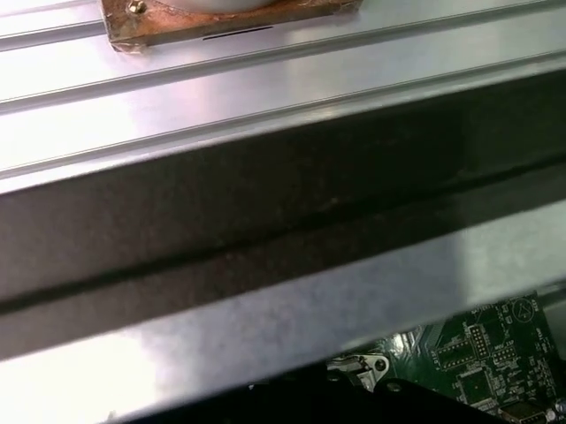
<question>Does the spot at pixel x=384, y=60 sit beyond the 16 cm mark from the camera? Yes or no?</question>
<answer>Yes.</answer>
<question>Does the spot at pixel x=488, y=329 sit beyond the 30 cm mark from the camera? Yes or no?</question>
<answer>No.</answer>
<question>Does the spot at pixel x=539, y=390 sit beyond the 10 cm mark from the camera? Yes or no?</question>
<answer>Yes.</answer>
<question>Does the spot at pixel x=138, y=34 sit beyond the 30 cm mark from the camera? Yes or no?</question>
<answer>No.</answer>
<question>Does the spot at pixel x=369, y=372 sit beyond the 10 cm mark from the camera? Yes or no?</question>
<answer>Yes.</answer>
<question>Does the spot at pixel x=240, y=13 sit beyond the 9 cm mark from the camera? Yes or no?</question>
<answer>Yes.</answer>
